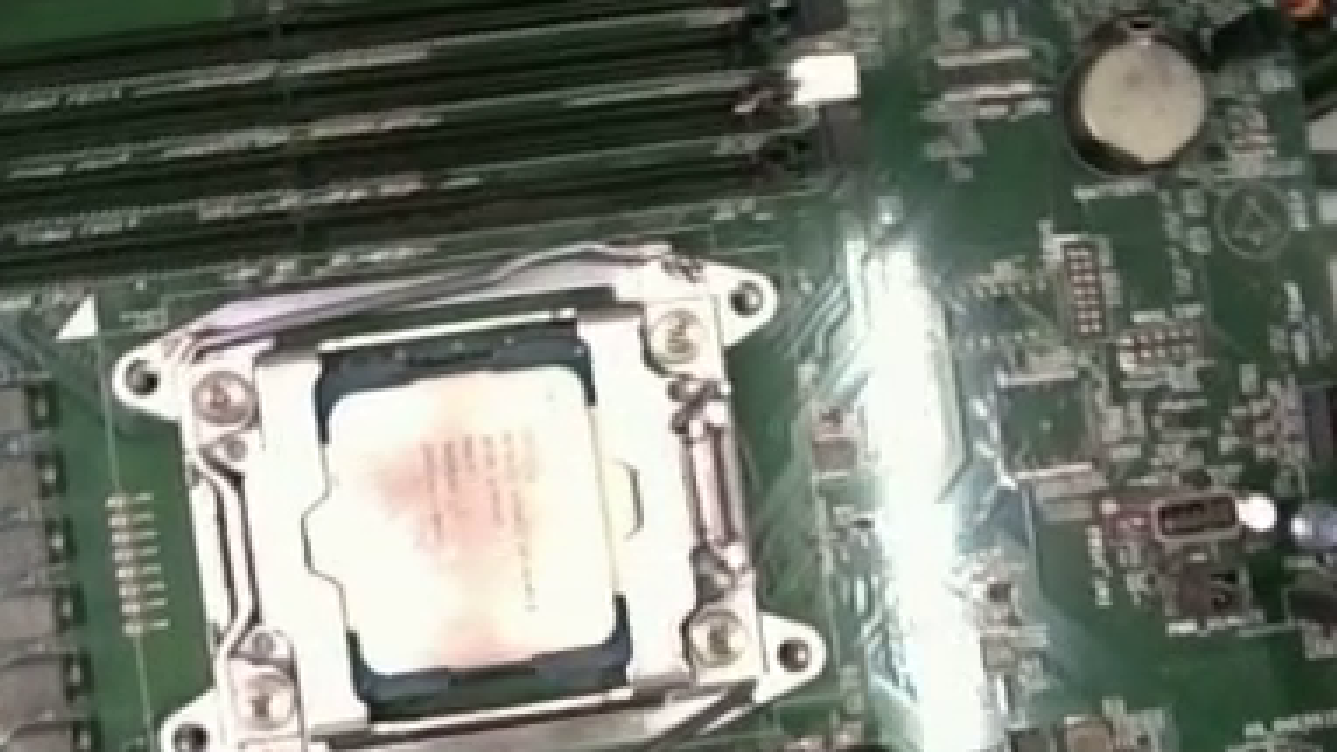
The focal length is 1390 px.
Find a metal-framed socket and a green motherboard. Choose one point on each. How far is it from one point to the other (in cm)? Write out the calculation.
Metal-framed socket: at (705, 498), depth: about 21.4 cm
Green motherboard: at (1072, 459), depth: about 22.3 cm
Offset across the image: about 6.1 cm
Depth offset = 22.3 - 21.4 = 0.9 cm
Total distance = sqrt(offset across the image^2 + depth offset^2) = sqrt(6.1^2 + 0.9^2) = 6.2 cm
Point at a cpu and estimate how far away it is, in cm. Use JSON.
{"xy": [470, 519], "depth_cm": 21.0}
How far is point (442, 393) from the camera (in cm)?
21.0
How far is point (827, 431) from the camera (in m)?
0.221
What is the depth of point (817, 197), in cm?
22.2
